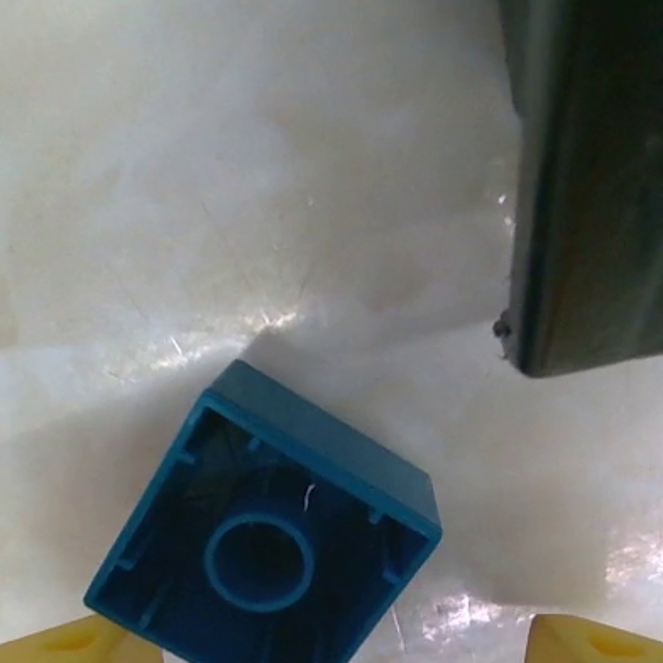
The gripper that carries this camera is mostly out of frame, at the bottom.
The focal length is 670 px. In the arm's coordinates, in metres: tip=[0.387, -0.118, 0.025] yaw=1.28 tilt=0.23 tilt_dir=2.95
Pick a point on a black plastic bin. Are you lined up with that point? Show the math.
Black plastic bin: at (619, 180)
Where the gripper would land: (342, 645)
Offset right in the image ≈ 0.017 m
Offset up in the image ≈ 0.058 m
Image right, in the arm's axes = (cos(yaw), sin(yaw)) = (cos(1.28), sin(1.28)) = (0.287, 0.958)
Image up, in the arm's axes = (-sin(yaw), cos(yaw)) = (-0.958, 0.287)
Move = offset right × image right + offset up × image up = 0.017 × (0.287, 0.958) + 0.058 × (-0.958, 0.287) = (-0.051, 0.033) m
Target = tip + move = (0.387, -0.118) + (-0.051, 0.033) = (0.336, -0.085) m
Length of the move = √((-0.051)² + 0.033²) = 0.061 m
Lined up (within 0.02 m)? 0.061 ≥ 0.02, so no
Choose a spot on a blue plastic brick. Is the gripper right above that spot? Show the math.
Blue plastic brick: at (263, 564)
Where the gripper would land: (342, 645)
Offset right in the image ≈ -0.012 m
Offset up in the image ≈ 0.014 m
Image right, in the arm's axes = (cos(yaw), sin(yaw)) = (cos(1.28), sin(1.28)) = (0.287, 0.958)
Image up, in the arm's axes = (-sin(yaw), cos(yaw)) = (-0.958, 0.287)
Move = offset right × image right + offset up × image up = -0.012 × (0.287, 0.958) + 0.014 × (-0.958, 0.287) = (-0.017, -0.007) m
Target = tip + move = (0.387, -0.118) + (-0.017, -0.007) = (0.370, -0.125) m
Length of the move = √((-0.017)² + (-0.007)²) = 0.018 m
Lined up (within 0.02 m)? 0.018 < 0.02, so yes
